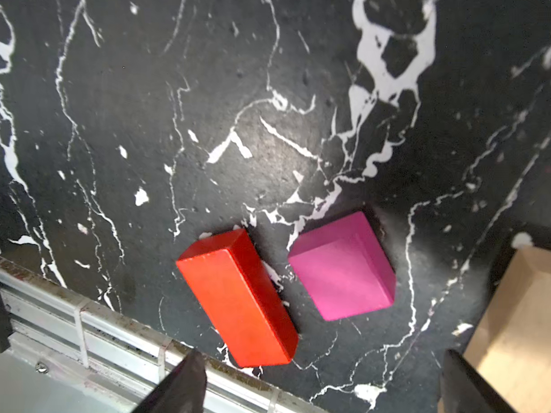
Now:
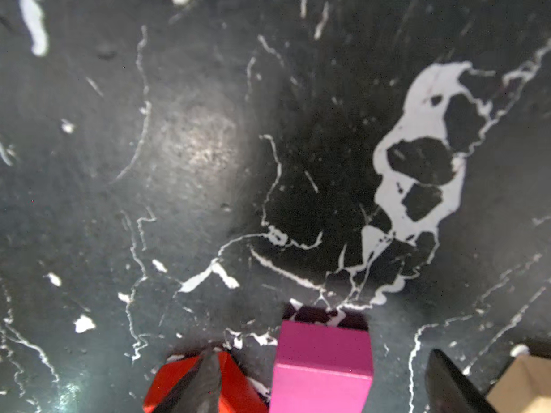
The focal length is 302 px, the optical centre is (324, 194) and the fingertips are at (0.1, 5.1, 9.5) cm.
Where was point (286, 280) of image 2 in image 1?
[289, 149]
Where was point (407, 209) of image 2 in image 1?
[387, 65]
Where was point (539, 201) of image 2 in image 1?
[515, 47]
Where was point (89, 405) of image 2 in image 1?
[145, 284]
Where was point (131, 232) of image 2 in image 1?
[173, 102]
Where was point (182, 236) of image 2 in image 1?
[209, 105]
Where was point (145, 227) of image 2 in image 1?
[183, 97]
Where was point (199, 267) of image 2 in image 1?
[221, 137]
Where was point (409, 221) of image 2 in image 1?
[390, 78]
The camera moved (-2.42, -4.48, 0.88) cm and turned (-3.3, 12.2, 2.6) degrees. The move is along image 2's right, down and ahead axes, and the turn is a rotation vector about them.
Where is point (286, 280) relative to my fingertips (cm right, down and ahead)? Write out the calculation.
In image 1: (289, 149)
Lens distortion: small
Without the rotation = (289, 149) rotated by (3.3, -12.2, -2.6) degrees = (218, 132)
Parallax in y = 132 − 280 = -148 px
Pixels from centre = 132 − 194 = -62 px
Depth = (focal length × move down − pixels from centre × move ahead) ÷ parallax = (302 × (-4.48) − (-62) × 0.88) ÷ (-148) = (-1352.96 − (-54.56)) ÷ (-148) = -1298.4 ÷ (-148) = 8.8 cm
Right of the camera ≈ -1.1 cm
Down from the camera ≈ 2.3 cm
From the fingertips = (right, down, depth) − fingertips = (-1.1, 2.3, 8.8) − (0.1, 5.1, 9.5) = (-1.2, -2.8, -0.7) cm
Is that point where the fingertips would close? no
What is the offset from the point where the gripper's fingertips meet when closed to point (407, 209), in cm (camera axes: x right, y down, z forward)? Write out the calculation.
In image 1: (387, 65)
Lens distortion: small
Without the rotation = (387, 65) rotated by (3.3, -12.2, -2.6) degrees = (316, 45)
Parallax in y = 45 − 209 = -164 px
Pixels from centre = 45 − 194 = -149 px
Depth = (focal length × move down − pixels from centre × move ahead) ÷ parallax = (302 × (-4.48) − (-149) × 0.88) ÷ (-164) = (-1352.96 − (-131.12)) ÷ (-164) = -1221.84 ÷ (-164) = 7.5 cm
Right of the camera = (x − centre x) × depth ÷ focal length = (407 − 324) × 7.5 ÷ 302 = 2.1 cm
Down from the camera = (y − centre y) × depth ÷ focal length = (209 − 194) × 7.5 ÷ 302 = 0.4 cm
From the fingertips = (right, down, depth) − fingertips = (2.1, 0.4, 7.5) − (0.1, 5.1, 9.5) = (2.0, -4.7, -2.0) cm
Is that point where the fingertips would close? no
